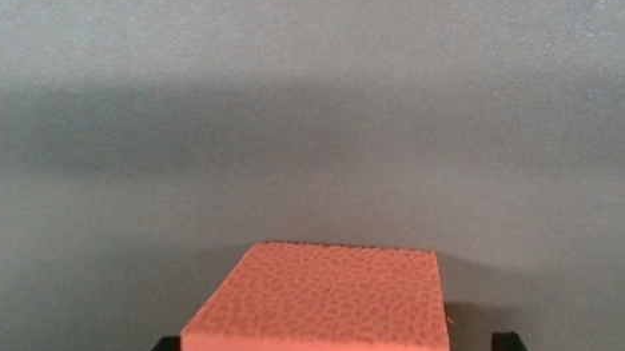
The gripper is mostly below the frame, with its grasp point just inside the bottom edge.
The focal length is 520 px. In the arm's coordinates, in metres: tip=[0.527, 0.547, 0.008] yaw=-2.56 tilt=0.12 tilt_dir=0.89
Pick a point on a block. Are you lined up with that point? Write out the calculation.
Block: at (317, 348)
Where the gripper would land: (341, 342)
Gap right in the image ≈ 0.003 m
Gap up in the image ≈ 0.024 m
Image right, in the arm's axes = (cos(yaw), sin(yaw)) = (cos(-2.56), sin(-2.56)) = (-0.836, -0.549)
Image up, in the arm's axes = (-sin(yaw), cos(yaw)) = (0.549, -0.836)
Move = gap right × image right + gap up × image up = 0.003 × (-0.836, -0.549) + 0.024 × (0.549, -0.836) = (0.011, -0.022) m
Goal = tip + move = (0.527, 0.547) + (0.011, -0.022) = (0.538, 0.525) m
Distance to move = √(0.011² + (-0.022)²) = 0.025 m
Lined up (within 0.02 m)? 0.025 ≥ 0.02, so no
